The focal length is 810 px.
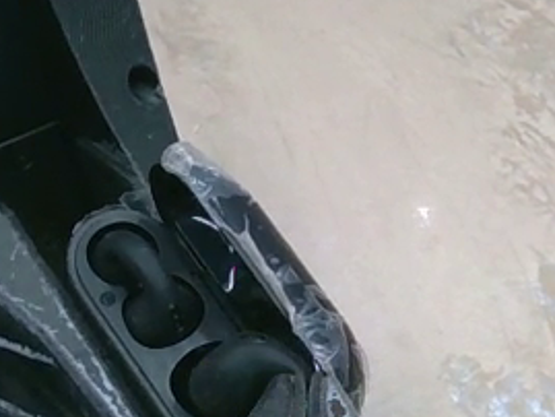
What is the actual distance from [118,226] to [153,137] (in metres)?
0.027

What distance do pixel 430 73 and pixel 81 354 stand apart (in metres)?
0.428

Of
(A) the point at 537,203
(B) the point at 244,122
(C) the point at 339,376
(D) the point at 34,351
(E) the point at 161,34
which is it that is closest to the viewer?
(C) the point at 339,376

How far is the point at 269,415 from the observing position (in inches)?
4.57

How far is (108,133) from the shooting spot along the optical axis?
0.185 metres

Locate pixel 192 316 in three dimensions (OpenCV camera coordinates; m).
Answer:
(-0.017, 0.022, 0.163)

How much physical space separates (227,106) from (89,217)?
1.236ft

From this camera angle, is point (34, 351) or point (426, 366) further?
point (426, 366)

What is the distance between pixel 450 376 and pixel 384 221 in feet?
0.341

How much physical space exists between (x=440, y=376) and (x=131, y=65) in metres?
0.292

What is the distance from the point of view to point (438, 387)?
422mm

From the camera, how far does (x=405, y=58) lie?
556 millimetres

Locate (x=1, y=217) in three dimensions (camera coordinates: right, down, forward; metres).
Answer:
(-0.055, 0.002, 0.166)

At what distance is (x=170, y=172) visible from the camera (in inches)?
6.29

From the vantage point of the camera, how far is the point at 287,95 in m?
0.543

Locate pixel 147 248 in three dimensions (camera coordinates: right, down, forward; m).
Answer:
(-0.026, 0.008, 0.166)

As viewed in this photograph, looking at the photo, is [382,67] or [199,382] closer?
[199,382]

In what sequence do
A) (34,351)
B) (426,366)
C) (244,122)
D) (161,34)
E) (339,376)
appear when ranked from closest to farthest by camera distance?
(339,376)
(34,351)
(426,366)
(244,122)
(161,34)

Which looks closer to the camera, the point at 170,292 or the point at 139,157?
the point at 170,292

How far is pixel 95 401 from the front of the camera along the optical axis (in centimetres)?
16.2

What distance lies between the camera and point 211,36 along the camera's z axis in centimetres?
57.7

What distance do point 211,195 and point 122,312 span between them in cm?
3.0

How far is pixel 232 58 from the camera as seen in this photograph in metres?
0.564
